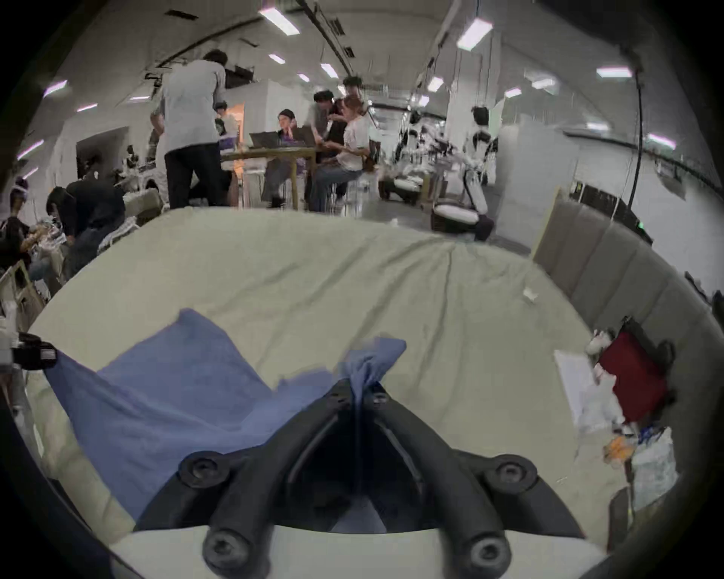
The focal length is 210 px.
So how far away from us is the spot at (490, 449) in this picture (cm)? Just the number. 21.1
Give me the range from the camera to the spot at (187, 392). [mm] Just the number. 217
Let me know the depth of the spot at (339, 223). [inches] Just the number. 31.4
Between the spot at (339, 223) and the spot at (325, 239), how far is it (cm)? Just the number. 17.2
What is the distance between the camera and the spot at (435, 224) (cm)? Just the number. 226.7
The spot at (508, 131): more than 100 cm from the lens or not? yes
